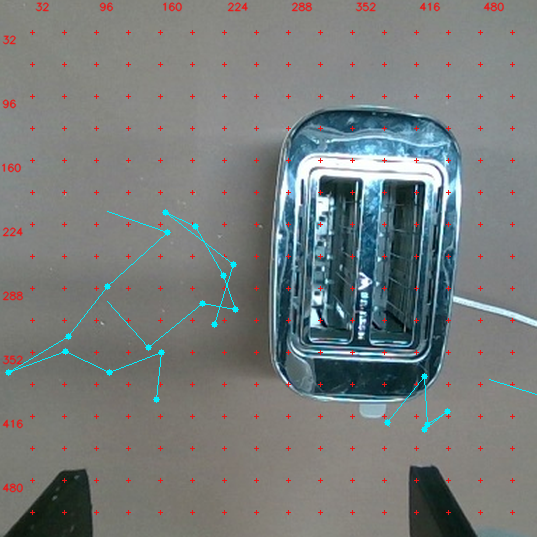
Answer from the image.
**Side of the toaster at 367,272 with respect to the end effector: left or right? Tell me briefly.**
Should be right.

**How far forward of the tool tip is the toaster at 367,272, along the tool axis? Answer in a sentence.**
The toaster at 367,272 is 29.3 centimeters ahead.

